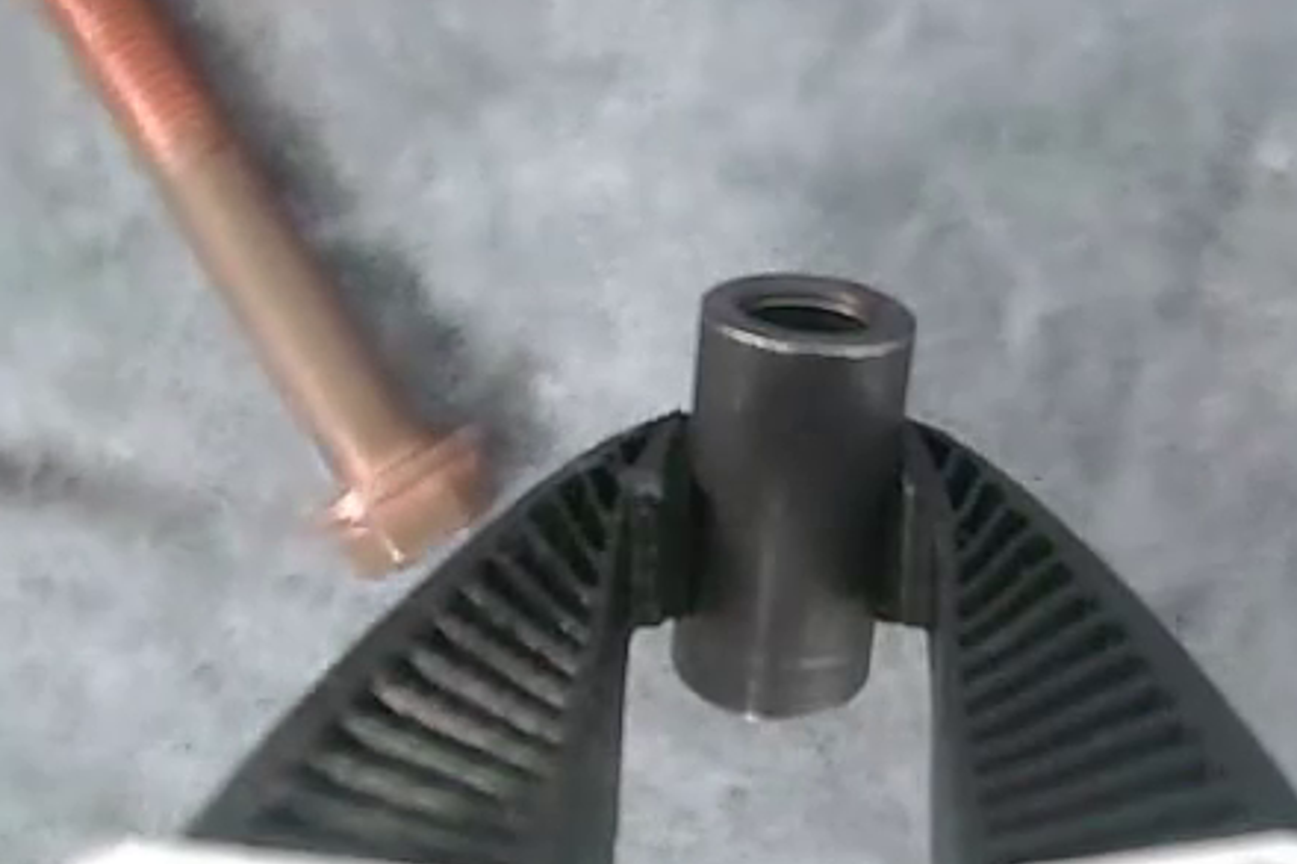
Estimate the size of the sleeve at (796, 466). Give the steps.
True size ~ 4.1 cm
Opposite edges: (779, 719), (809, 275)
Size in the image = sqrt((809 - 779)**2 + (719 - 275)**2) = 445 px
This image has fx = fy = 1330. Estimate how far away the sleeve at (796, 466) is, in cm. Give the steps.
Distance = focal length * true size / size in the image = 1330 * 4.1 / 445 = 12.3 cm
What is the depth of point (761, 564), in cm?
11.8
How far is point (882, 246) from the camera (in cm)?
14.6
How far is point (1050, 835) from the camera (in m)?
0.081
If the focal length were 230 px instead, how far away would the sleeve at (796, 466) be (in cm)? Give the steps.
Distance = focal length * true size / size in the image = 230 * 4.1 / 445 = 2.1 cm
